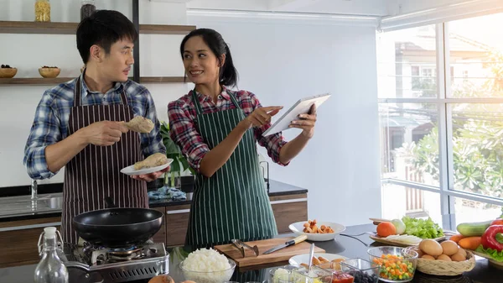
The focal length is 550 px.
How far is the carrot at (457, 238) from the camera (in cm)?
217.7
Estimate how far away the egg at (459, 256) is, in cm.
196.2
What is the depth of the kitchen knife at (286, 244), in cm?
224.8
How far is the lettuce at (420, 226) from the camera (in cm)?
235.4
